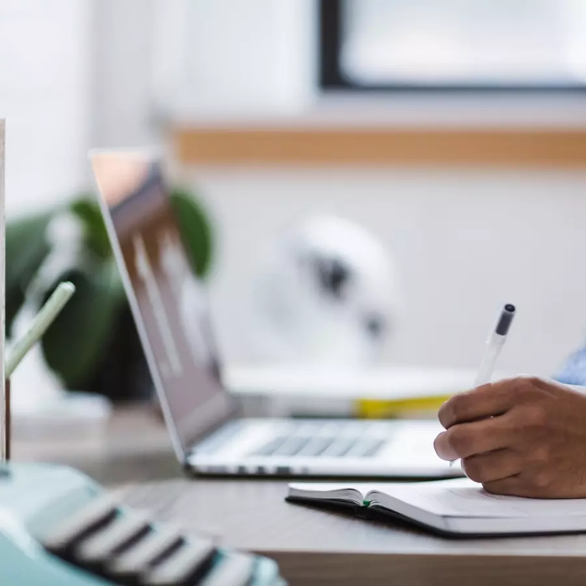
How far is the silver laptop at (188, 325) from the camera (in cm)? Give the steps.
Opposite edges: (94, 151), (441, 478)
Physical size ≈ 36.6 cm
Apparent size = sqrt((441 - 94)^2 + (478 - 151)^2) = 477 px
Focal length ≈ 1890 px
Distance from the camera = focal length * physical size / apparent size = 1890 * 36.6 / 477 = 145.0 cm
